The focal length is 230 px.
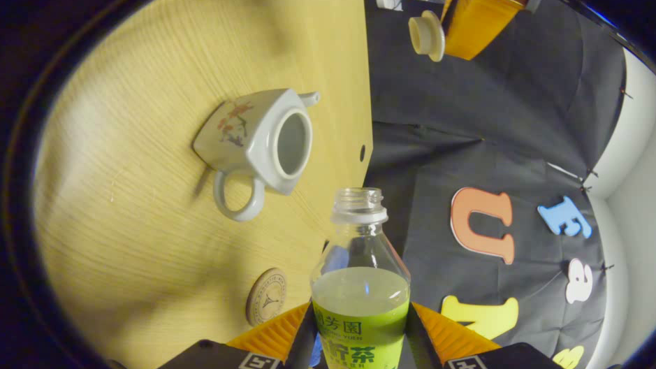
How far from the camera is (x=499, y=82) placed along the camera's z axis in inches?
27.77

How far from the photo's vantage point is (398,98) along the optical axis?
90.8 centimetres

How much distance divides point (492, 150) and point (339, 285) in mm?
1195

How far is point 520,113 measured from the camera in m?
0.738

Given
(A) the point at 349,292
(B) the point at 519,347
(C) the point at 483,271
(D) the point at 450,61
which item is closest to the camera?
(B) the point at 519,347

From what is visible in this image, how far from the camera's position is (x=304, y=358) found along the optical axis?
0.081m

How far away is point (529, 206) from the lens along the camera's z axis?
0.717 metres

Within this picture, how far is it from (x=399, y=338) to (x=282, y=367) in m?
0.084

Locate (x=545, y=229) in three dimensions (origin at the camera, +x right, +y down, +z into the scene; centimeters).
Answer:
(96.9, 20.2, 63.4)

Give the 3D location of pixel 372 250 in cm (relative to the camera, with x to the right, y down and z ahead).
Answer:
(2.3, 4.0, 11.3)

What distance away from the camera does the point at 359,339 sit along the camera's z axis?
0.095 meters

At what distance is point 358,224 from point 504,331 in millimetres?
782

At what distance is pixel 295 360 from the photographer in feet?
0.221

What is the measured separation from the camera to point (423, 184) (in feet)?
2.634

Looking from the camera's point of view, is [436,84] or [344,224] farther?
[436,84]

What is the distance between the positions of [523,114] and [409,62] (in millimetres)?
630

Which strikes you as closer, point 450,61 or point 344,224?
point 344,224
